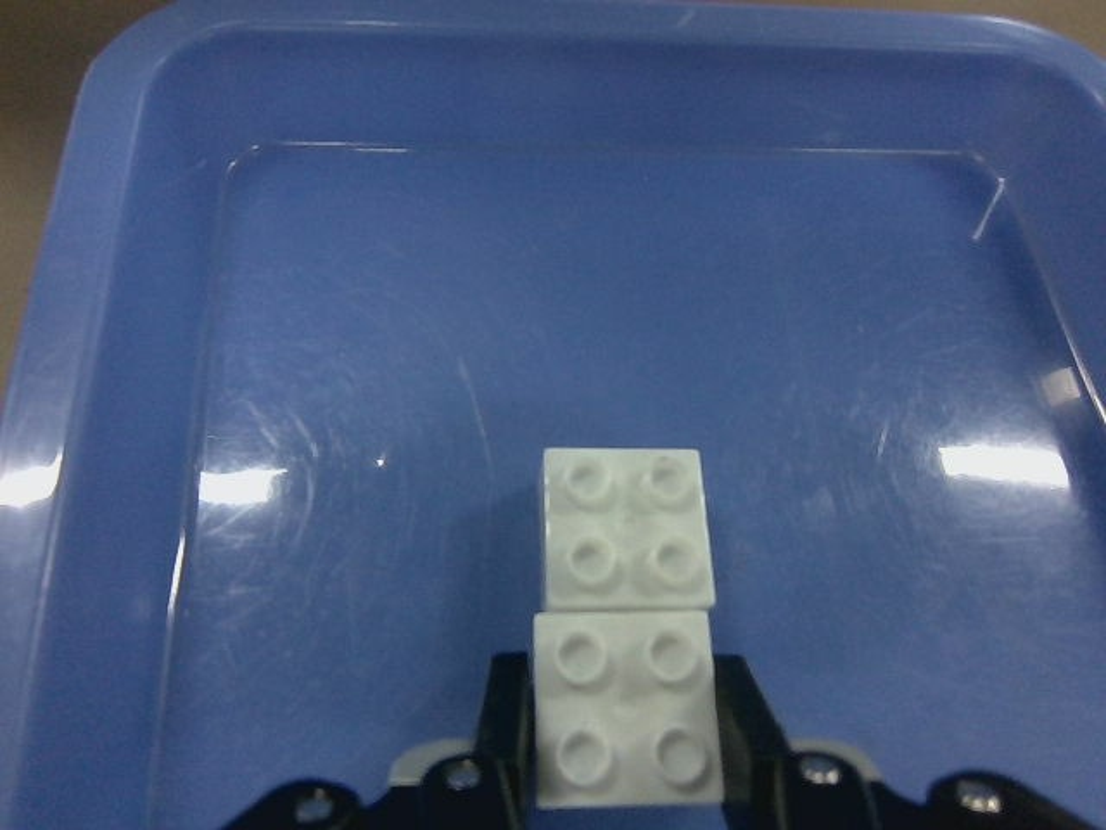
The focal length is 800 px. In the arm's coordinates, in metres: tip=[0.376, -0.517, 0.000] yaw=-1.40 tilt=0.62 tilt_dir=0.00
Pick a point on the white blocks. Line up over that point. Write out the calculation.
White blocks: pixel (622, 664)
Where the gripper would land: (615, 704)
Gap right in the picture ≈ -0.002 m
Gap up in the picture ≈ 0.003 m
Picture right, in the arm's axes = (cos(yaw), sin(yaw)) = (cos(-1.40), sin(-1.40)) = (0.170, -0.985)
Picture up, in the arm's axes = (-sin(yaw), cos(yaw)) = (0.985, 0.170)
Move = gap right × picture right + gap up × picture up = -0.002 × (0.170, -0.985) + 0.003 × (0.985, 0.170) = (0.003, 0.002) m
Goal = tip + move = (0.376, -0.517) + (0.003, 0.002) = (0.379, -0.515) m
Distance to move = √(0.003² + 0.002²) = 0.004 m
Lined up before moving (within 0.02 m)? 0.004 < 0.02, so yes
